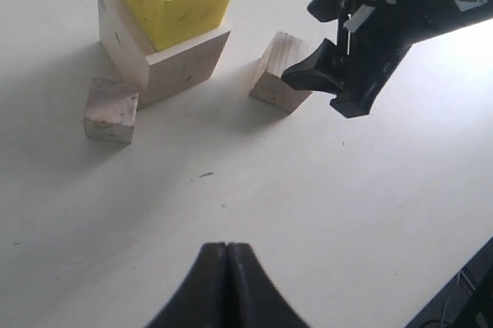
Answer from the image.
Ignoring the half of the frame that the small cube at pixel x=110, y=116 is missing from, which half remains to look at, right or left? left
If the small cube at pixel x=110, y=116 were pushed to the left in the image, would it end up nearer the photo's centre? no
